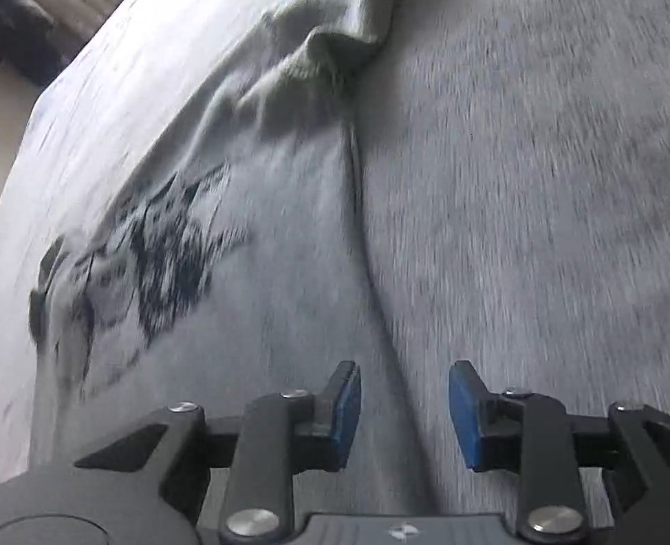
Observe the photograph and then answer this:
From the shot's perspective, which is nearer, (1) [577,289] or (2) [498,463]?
(2) [498,463]

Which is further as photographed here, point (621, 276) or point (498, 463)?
point (621, 276)

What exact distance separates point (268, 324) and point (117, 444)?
0.170 m

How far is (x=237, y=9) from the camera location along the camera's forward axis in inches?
19.50

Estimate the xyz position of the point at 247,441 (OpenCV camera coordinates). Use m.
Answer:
(-0.015, 0.028, 0.083)

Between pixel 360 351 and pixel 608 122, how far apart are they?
0.128 meters

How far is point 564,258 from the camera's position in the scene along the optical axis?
0.154 meters

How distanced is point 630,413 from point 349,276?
0.150 metres

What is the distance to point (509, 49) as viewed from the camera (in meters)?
0.206

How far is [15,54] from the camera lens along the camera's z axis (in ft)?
6.761

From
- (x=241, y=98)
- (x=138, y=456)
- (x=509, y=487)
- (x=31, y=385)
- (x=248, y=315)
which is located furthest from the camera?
(x=31, y=385)

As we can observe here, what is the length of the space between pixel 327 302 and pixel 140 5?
1.179 meters

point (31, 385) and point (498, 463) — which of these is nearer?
point (498, 463)

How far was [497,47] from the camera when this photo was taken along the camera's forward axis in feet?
0.694

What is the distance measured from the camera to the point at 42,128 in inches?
53.35

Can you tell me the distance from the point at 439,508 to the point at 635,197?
11.9 cm

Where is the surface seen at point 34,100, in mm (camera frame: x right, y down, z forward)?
(-1623, -866, 2281)

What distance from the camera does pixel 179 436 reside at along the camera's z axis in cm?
8.3

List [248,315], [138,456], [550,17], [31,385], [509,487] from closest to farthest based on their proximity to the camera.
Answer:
[138,456] → [509,487] → [550,17] → [248,315] → [31,385]

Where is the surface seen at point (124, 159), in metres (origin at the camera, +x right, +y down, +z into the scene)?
(-0.242, -0.123, 0.540)

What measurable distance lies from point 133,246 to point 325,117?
194mm

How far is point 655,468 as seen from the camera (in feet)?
0.199

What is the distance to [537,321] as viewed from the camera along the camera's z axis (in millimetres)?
154
